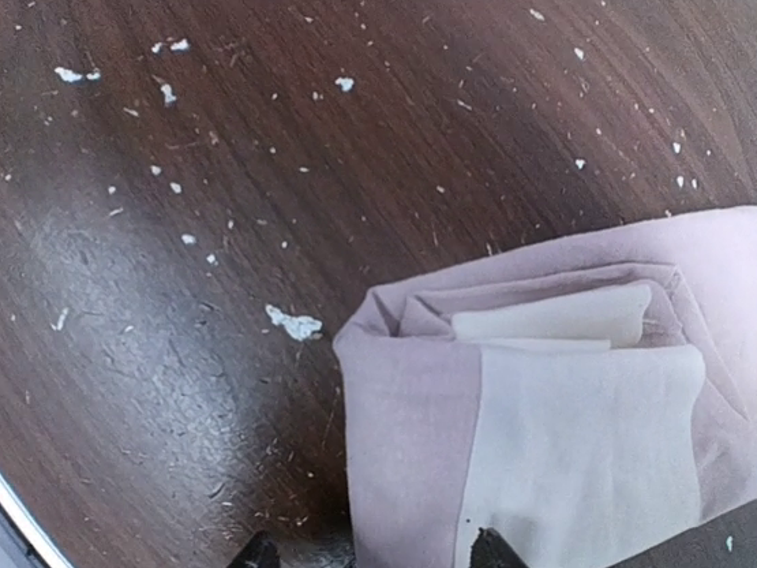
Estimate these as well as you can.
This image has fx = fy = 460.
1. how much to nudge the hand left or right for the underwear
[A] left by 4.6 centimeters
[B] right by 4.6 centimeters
[B]
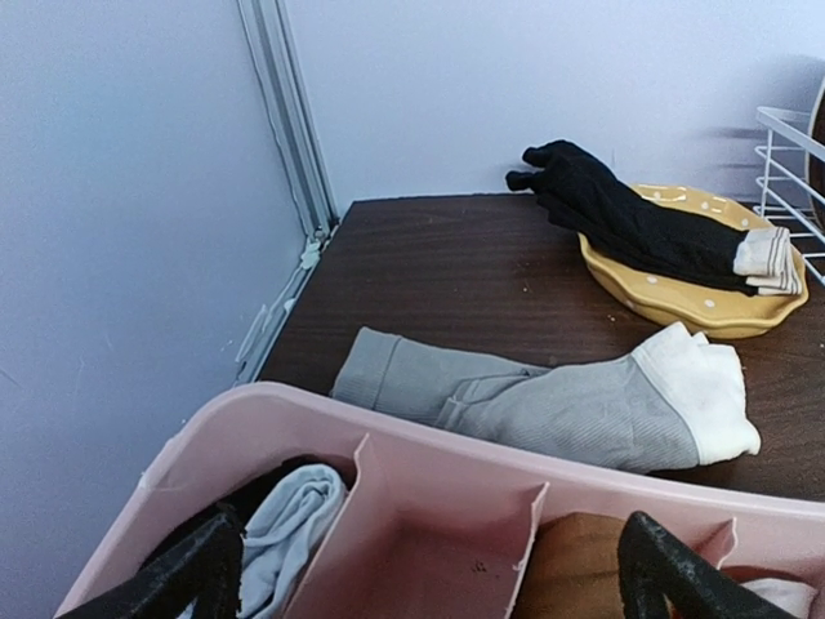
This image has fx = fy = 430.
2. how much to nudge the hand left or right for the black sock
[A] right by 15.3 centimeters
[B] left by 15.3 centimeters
[A]
